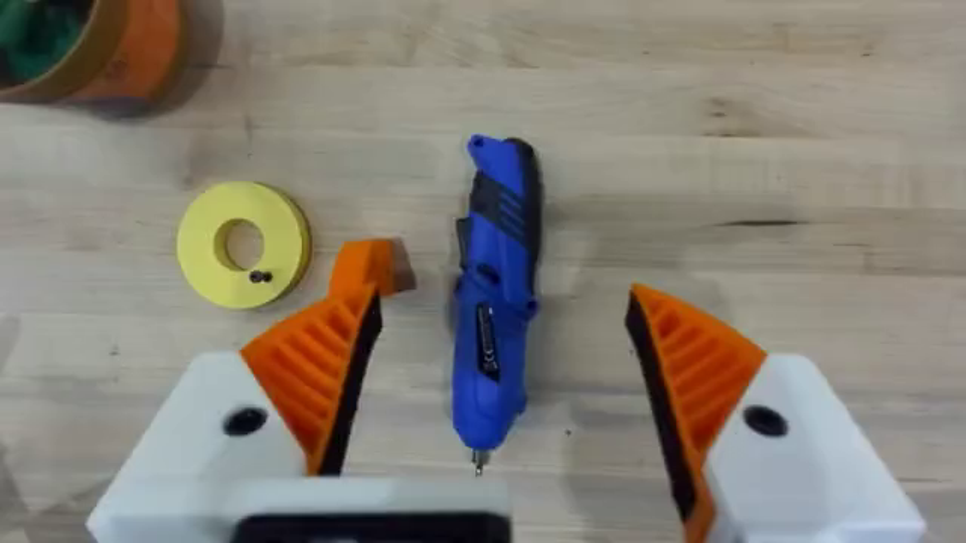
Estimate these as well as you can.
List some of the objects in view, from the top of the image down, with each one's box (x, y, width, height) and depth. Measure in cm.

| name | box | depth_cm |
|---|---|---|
| orange cup | [0, 0, 187, 112] | 33.3 |
| blue utility knife | [453, 134, 90, 341] | 34.8 |
| yellow tape roll | [177, 183, 134, 126] | 38.2 |

